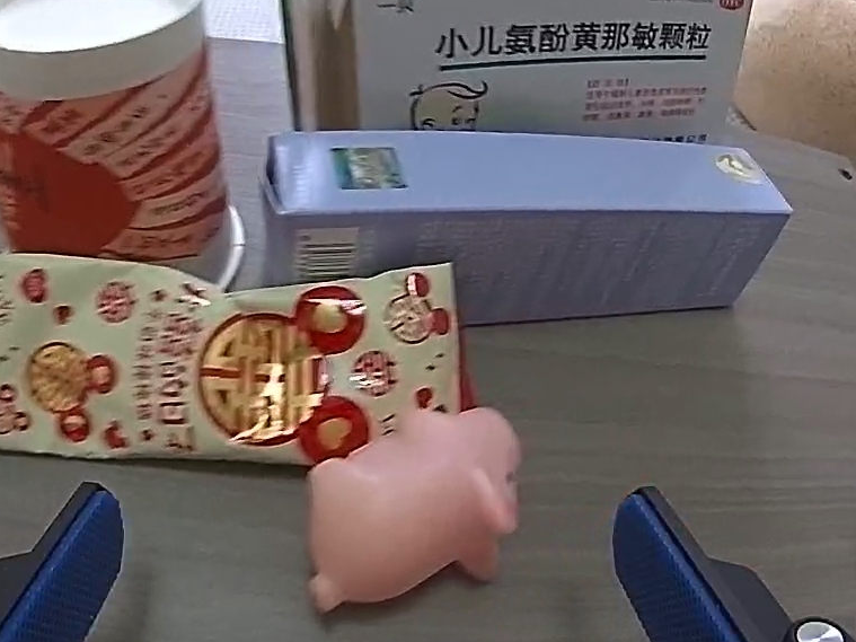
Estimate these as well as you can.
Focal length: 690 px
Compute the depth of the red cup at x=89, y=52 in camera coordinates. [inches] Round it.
I'd say 5 inches.
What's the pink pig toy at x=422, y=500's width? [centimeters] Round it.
Somewhere near 4 centimeters.
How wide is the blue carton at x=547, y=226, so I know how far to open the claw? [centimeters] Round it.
That'd be about 5 centimeters.
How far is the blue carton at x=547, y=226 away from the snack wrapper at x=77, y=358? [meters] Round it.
Straight line: 0.12 meters.
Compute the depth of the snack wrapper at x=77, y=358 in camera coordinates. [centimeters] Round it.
I'd estimate 15 centimeters.
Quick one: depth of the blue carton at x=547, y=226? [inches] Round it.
6 inches from the camera.
